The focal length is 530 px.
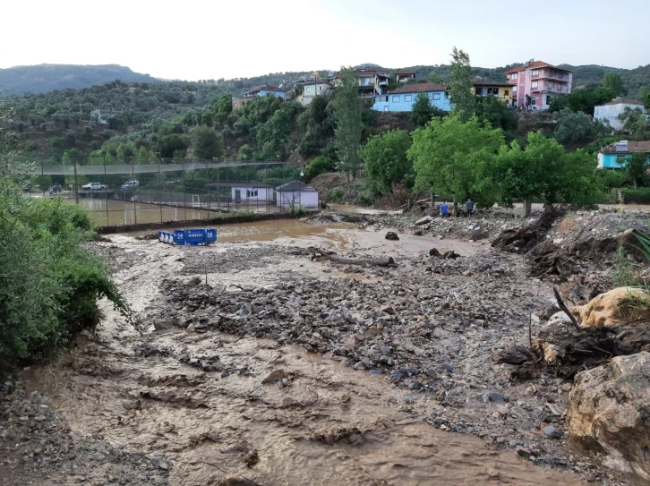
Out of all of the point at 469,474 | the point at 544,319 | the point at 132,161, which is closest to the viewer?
the point at 469,474

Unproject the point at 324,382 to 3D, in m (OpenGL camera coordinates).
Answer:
(-0.01, -2.44, -9.27)

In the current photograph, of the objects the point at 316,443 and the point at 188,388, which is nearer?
the point at 316,443

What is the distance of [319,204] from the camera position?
157 ft

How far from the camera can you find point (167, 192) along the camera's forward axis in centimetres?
4112

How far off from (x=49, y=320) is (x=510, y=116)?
72.5 meters

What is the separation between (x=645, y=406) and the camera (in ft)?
21.1

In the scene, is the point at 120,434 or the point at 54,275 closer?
the point at 120,434

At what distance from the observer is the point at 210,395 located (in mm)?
8711

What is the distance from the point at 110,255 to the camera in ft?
72.6

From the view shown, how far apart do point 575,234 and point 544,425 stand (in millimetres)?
16247

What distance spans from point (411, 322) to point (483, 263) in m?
9.30

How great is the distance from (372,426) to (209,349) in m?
4.54

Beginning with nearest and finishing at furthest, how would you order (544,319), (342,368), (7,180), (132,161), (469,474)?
(469,474) → (7,180) → (342,368) → (544,319) → (132,161)

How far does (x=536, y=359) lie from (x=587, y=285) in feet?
25.2

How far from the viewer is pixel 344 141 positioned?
54.9 m

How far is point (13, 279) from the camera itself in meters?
7.41

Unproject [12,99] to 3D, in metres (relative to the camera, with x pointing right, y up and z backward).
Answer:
(-5.34, 2.44, -9.05)

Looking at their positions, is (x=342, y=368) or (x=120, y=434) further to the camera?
(x=342, y=368)

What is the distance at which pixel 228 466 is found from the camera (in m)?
6.61

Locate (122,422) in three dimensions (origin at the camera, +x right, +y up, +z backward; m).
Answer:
(-2.94, -2.59, -7.69)

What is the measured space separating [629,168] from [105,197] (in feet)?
152

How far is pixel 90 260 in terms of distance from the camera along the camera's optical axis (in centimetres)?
1244
